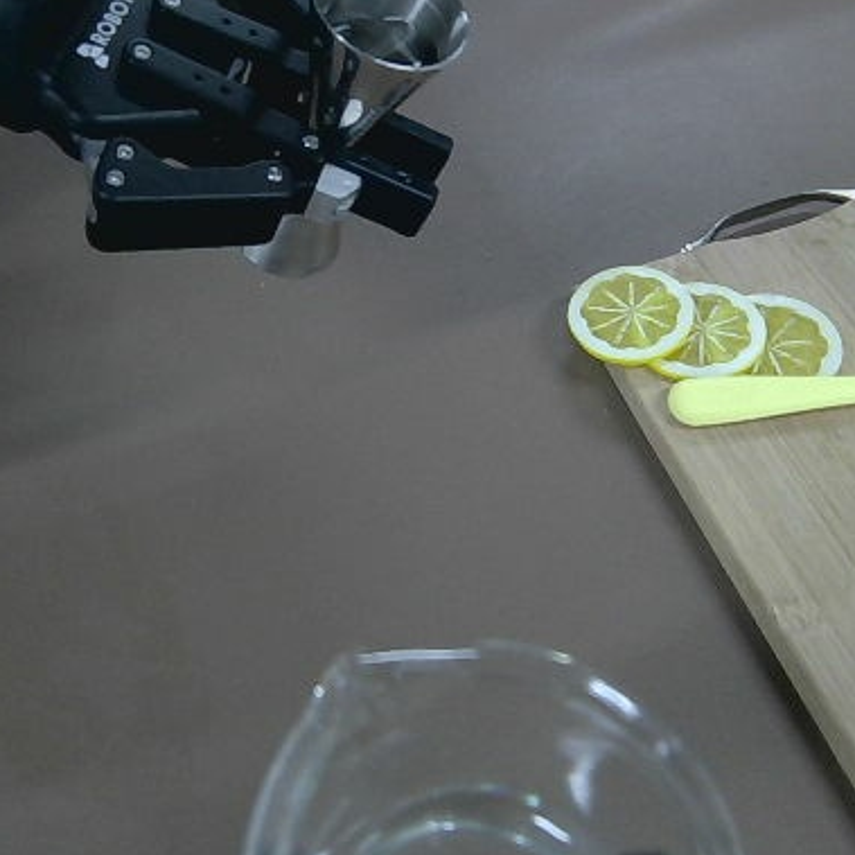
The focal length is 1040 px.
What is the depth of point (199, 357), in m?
0.531
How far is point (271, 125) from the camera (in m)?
0.336
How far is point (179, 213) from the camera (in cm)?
32.0
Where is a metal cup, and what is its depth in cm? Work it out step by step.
Position in the image: (395, 19)
Opposite edges: (324, 43), (466, 40)
Size in the image = √((466 - 324)² + (43 - 40)²) = 142 px
Actual size ≈ 4.4 cm
Depth = focal length · actual size / size in the image = 1040 · 4.4 / 142 = 32.2 cm
